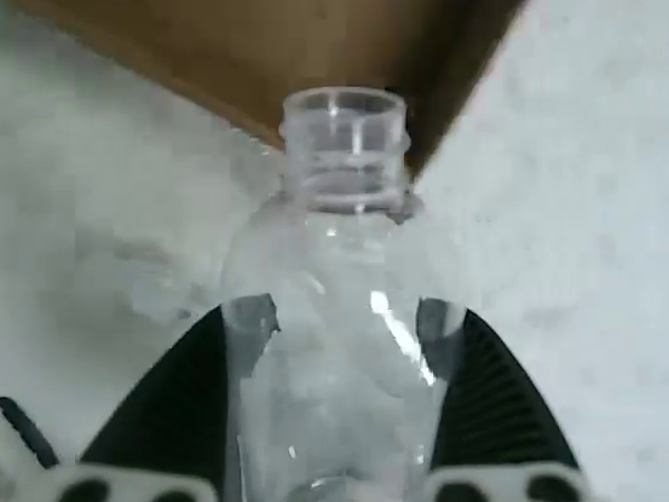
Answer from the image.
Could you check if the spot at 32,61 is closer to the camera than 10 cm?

No

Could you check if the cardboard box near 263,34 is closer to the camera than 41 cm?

Yes

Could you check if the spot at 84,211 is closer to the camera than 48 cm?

Yes

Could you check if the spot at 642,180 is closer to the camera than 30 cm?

Yes

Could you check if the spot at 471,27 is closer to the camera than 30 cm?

Yes

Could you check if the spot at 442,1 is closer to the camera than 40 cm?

Yes

